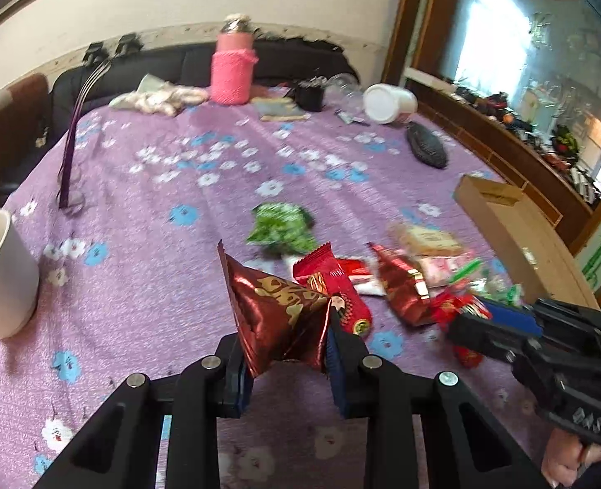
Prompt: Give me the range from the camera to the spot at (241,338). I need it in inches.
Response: 3.1 inches, roughly.

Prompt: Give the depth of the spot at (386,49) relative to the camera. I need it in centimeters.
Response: Around 140.9 centimeters.

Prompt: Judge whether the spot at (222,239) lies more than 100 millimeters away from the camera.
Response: yes

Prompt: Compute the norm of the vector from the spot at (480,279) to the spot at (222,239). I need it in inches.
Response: Close to 8.6 inches.

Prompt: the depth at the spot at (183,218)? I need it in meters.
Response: Roughly 0.200 meters from the viewpoint.

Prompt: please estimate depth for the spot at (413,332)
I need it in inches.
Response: Around 6.4 inches.

